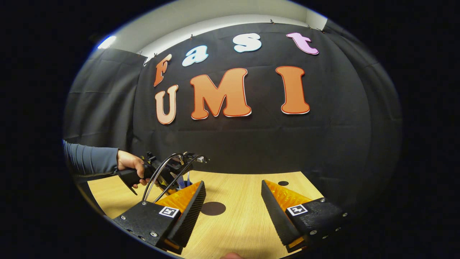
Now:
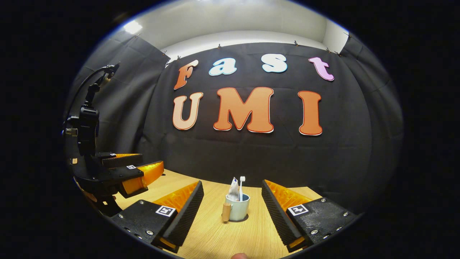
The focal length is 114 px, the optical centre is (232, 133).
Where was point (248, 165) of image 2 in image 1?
[233, 151]
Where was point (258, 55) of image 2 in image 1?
[230, 38]
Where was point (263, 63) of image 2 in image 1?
[235, 44]
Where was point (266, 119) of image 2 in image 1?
[242, 101]
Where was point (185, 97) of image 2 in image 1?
[164, 92]
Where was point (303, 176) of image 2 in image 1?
[293, 160]
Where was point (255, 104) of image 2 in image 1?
[228, 87]
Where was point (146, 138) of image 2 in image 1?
[137, 138]
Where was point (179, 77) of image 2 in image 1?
[157, 73]
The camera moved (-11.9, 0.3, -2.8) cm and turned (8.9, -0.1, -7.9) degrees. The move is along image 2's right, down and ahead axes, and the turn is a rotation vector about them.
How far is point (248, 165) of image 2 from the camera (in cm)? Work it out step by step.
In image 1: (233, 151)
Lens distortion: too large to triangulate
Estimated depth ≈ 65.4 cm
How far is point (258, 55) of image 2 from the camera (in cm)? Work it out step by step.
In image 1: (230, 38)
Lens distortion: too large to triangulate
Estimated depth ≈ 67.8 cm
